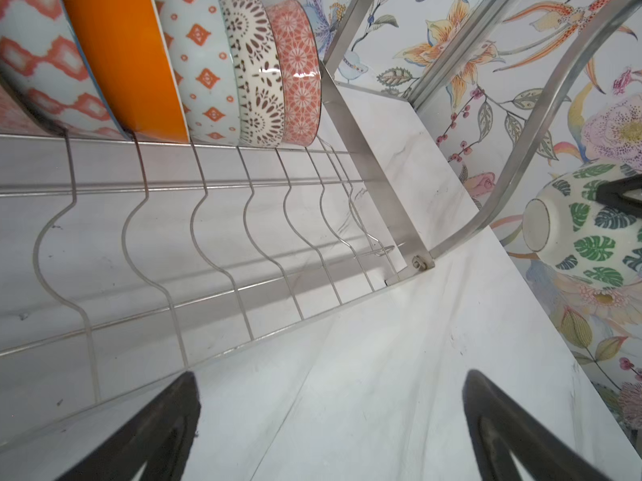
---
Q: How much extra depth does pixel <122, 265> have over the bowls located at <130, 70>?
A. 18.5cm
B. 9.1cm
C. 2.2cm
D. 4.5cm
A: D
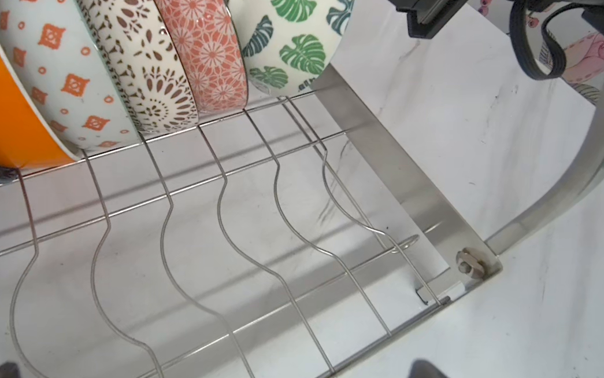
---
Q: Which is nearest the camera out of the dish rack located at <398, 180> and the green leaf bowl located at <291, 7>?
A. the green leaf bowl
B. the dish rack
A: A
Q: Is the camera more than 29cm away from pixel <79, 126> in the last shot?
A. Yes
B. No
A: B
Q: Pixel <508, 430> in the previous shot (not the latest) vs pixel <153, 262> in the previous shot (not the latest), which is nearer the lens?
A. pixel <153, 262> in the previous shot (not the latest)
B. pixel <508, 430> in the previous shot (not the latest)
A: B
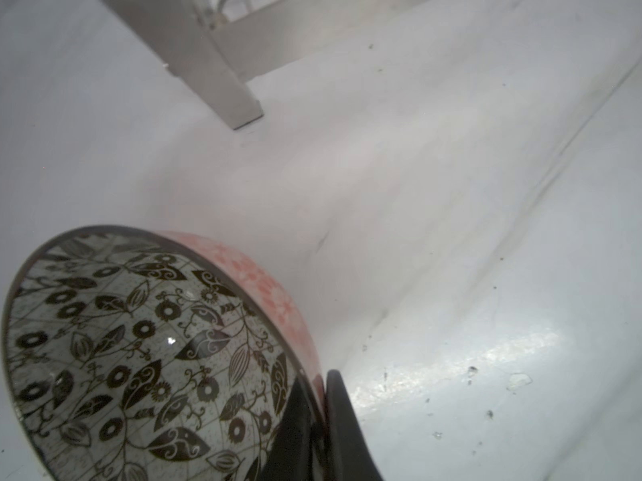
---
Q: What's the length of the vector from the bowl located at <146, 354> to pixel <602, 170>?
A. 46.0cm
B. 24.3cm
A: B
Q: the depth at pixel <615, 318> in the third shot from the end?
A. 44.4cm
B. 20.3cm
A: A
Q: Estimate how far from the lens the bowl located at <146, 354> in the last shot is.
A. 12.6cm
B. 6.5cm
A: A
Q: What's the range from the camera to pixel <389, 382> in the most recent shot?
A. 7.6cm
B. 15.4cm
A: B
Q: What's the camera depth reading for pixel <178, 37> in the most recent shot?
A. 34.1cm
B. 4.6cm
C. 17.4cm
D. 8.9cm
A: D
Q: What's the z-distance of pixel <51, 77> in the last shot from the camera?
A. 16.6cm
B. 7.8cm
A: A
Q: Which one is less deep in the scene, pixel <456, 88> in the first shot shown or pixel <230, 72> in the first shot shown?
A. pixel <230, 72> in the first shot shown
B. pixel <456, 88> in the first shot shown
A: A
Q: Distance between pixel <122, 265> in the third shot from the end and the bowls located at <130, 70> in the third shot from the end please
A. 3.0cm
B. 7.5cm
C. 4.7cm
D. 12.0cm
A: D
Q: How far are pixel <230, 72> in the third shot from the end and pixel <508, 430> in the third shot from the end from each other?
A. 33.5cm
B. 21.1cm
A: B
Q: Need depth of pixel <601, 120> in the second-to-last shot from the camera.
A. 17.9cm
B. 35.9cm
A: A
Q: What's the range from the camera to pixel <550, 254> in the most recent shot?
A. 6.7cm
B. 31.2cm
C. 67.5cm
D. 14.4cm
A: D
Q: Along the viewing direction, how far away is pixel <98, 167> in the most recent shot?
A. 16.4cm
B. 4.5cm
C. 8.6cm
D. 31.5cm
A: A
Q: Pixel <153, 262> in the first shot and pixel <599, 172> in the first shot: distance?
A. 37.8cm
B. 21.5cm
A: A
